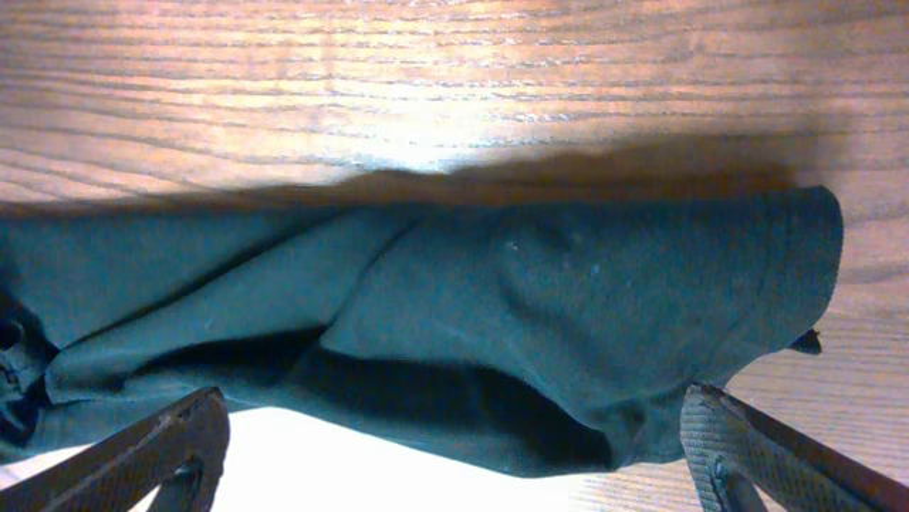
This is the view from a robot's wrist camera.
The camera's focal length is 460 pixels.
Relative to the gripper, the black fabric near x=497, y=334 is on the right.
Counting only the direction the gripper points, the black fabric near x=497, y=334 is ahead of the jaw tips by 8 cm.
